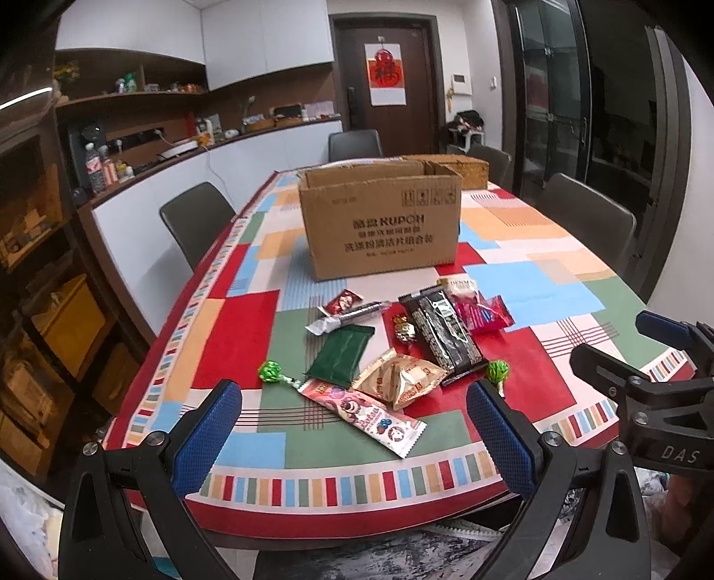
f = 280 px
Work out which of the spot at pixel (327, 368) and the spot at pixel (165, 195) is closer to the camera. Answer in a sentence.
For the spot at pixel (327, 368) versus the spot at pixel (165, 195), closer to the camera is the spot at pixel (327, 368).
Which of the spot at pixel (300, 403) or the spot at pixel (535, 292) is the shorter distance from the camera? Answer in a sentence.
When the spot at pixel (300, 403) and the spot at pixel (535, 292) are compared by distance to the camera, the closer is the spot at pixel (300, 403).
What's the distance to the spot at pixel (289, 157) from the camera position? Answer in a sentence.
In camera coordinates, the spot at pixel (289, 157) has a depth of 192.3 cm.
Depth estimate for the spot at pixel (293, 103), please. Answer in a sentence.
In camera coordinates, the spot at pixel (293, 103) has a depth of 185.2 cm.
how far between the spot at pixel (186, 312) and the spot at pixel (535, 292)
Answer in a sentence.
The real-world distance between the spot at pixel (186, 312) and the spot at pixel (535, 292) is approximately 56.4 cm.
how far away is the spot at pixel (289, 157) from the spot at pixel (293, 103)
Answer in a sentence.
The spot at pixel (293, 103) and the spot at pixel (289, 157) sit about 54.9 cm from each other.
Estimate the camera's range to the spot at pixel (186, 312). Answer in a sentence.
Looking through the camera, the spot at pixel (186, 312) is about 40.2 cm away.
